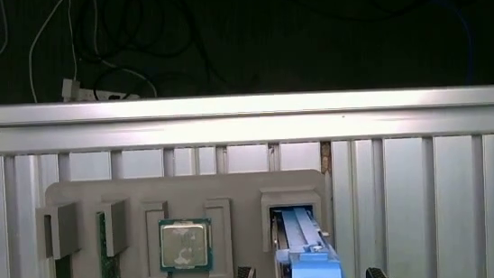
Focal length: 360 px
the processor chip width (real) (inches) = 1.4
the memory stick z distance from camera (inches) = 9.7
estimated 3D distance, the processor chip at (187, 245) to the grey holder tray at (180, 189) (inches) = 1.6
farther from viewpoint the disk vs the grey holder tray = grey holder tray
